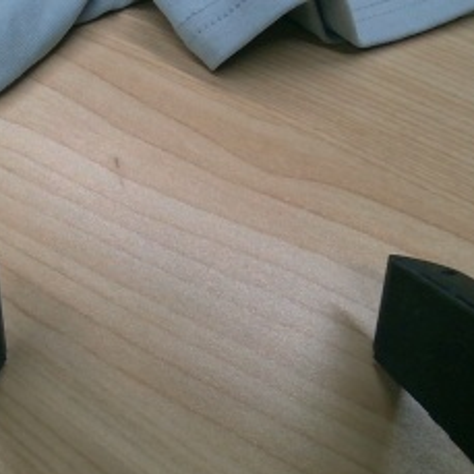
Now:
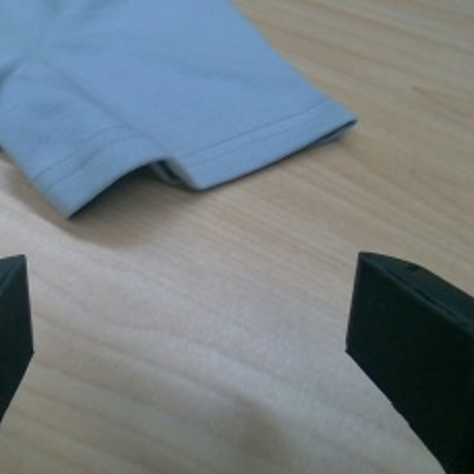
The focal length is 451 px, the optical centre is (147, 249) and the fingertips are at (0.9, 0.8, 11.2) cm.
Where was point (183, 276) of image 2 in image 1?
[342, 132]
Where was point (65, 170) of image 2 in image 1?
[217, 12]
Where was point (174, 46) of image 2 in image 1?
out of view
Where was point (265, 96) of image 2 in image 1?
out of view
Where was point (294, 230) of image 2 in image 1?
[470, 95]
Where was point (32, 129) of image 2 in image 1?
out of view
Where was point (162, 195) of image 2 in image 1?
[314, 55]
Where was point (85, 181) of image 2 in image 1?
[240, 23]
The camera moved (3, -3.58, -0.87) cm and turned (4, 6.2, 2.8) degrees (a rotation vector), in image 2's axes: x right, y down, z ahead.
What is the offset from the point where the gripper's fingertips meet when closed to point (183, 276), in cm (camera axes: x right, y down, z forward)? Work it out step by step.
Same point in image 1: (342, 132)
Lens distortion: small
Corrected for the turn = (342, 132) rotated by (-4, -6.2, -2.8) degrees = (279, 161)
Disparity in y = 161 − 276 = -115 px
Pixels from centre = 161 − 249 = -88 px
Depth = (focal length × move down − pixels from centre × move ahead) / disparity = (451 × (-3.58) − (-88) × (-0.87)) / (-115) = (-1614.58 − 76.56) / (-115) = -1691.14 / (-115) = 14.7 cm
Right of the camera = (x − centre x) × depth / focal length = (183 − 147) × 14.7 / 451 = 1.2 cm
Down from the camera = (y − centre y) × depth / focal length = (276 − 249) × 14.7 / 451 = 0.9 cm
From the fingertips = (right, down, depth) − fingertips = (1.2, 0.9, 14.7) − (0.9, 0.8, 11.2) = (0.3, 0.1, 3.5) cm
Would closing now pinch that exact spot? no
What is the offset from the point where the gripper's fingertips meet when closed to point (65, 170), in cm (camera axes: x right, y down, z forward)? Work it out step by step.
Same point in image 1: (217, 12)
Lens distortion: small
Corrected for the turn = (217, 12) rotated by (-4, -6.2, -2.8) degrees = (156, 51)
Disparity in y = 51 − 170 = -119 px
Pixels from centre = 51 − 249 = -198 px
Depth = (focal length × move down − pixels from centre × move ahead) / disparity = (451 × (-3.58) − (-198) × (-0.87)) / (-119) = (-1614.58 − 172.26) / (-119) = -1786.84 / (-119) = 15.0 cm
Right of the camera = (x − centre x) × depth / focal length = (65 − 147) × 15.0 / 451 = -2.7 cm
Down from the camera = (y − centre y) × depth / focal length = (170 − 249) × 15.0 / 451 = -2.6 cm
From the fingertips = (right, down, depth) − fingertips = (-2.7, -2.6, 15.0) − (0.9, 0.8, 11.2) = (-3.6, -3.4, 3.8) cm
Would closing now pinch that exact spot? no
